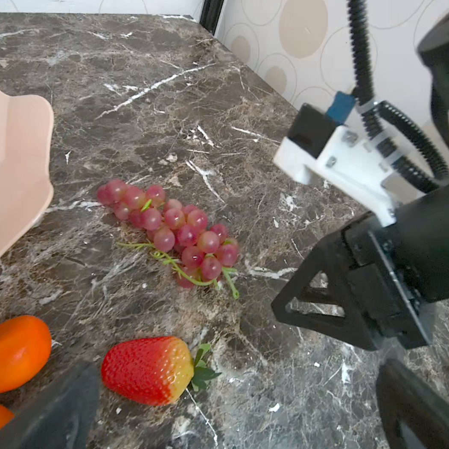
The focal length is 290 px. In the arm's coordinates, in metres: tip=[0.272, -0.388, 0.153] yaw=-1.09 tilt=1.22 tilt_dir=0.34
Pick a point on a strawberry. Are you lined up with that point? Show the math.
Strawberry: pixel (147, 368)
Spot straight below the gripper: (155, 435)
Offset right in the picture ≈ -0.016 m
Offset up in the picture ≈ 0.030 m
Picture right, in the arm's axes = (cos(yaw), sin(yaw)) = (cos(-1.09), sin(-1.09)) = (0.462, -0.887)
Picture up, in the arm's axes = (-sin(yaw), cos(yaw)) = (0.887, 0.462)
Move = offset right × picture right + offset up × picture up = -0.016 × (0.462, -0.887) + 0.030 × (0.887, 0.462) = (0.019, 0.028) m
New position = tip + move = (0.272, -0.388) + (0.019, 0.028) = (0.291, -0.360) m
Length of the move = √(0.019² + 0.028²) = 0.034 m
Lined up (within 0.02 m)? 0.034 ≥ 0.02, so no
